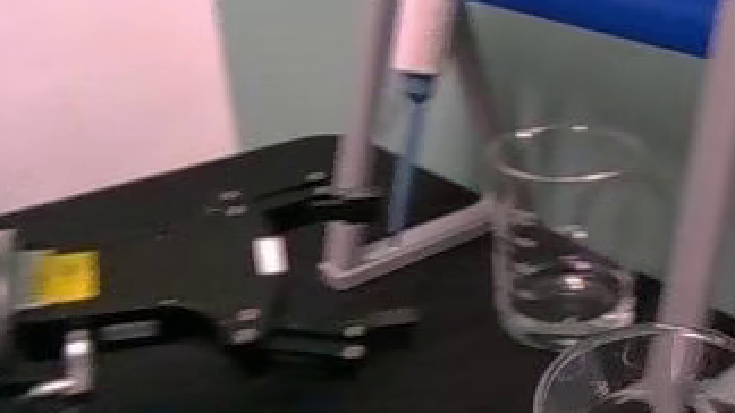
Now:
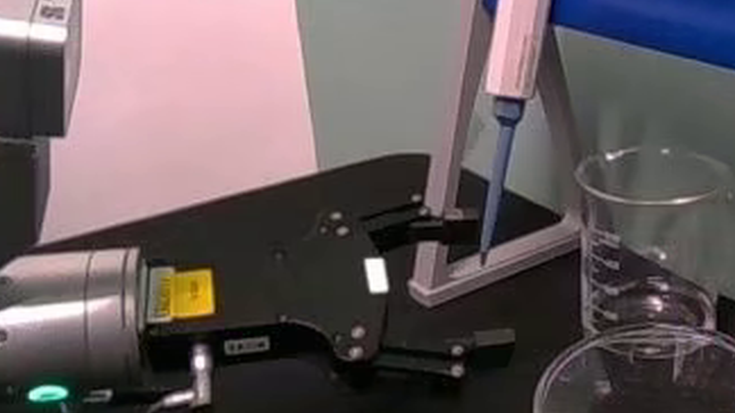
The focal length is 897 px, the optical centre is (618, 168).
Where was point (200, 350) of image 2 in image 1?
[77, 336]
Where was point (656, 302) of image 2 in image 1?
[573, 281]
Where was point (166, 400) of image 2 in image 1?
[39, 389]
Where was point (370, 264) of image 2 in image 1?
[262, 244]
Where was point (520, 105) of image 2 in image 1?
[428, 81]
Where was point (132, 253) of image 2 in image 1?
[5, 235]
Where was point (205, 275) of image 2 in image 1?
[85, 258]
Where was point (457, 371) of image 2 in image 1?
[352, 352]
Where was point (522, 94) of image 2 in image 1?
[431, 69]
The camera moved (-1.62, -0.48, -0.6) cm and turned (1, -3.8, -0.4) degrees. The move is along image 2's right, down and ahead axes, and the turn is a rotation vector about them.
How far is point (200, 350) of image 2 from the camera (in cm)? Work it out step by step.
In image 1: (77, 336)
Lens distortion: small
Corrected for the turn = (77, 336) rotated by (-1, 3.8, 0.4) degrees = (152, 342)
Shift in x = 152 - 200 = -48 px
Pixels from centre = 152 - 618 = -466 px
Depth = (focal length · move right - pixels from centre · move ahead) / shift = (897 · (-1.62) - (-466) · (-0.6)) / (-48) = (-1453.14 - 279.6) / (-48) = -1732.74 / (-48) = 36.1 cm
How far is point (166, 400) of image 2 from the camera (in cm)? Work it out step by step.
In image 1: (39, 389)
Lens distortion: small
Corrected for the turn = (39, 389) rotated by (-1, 3.8, 0.4) degrees = (116, 393)
Shift in x = 116 - 166 = -50 px
Pixels from centre = 116 - 618 = -502 px
Depth = (focal length · move right - pixels from centre · move ahead) / shift = (897 · (-1.62) - (-502) · (-0.6)) / (-50) = (-1453.14 - 301.2) / (-50) = -1754.34 / (-50) = 35.1 cm
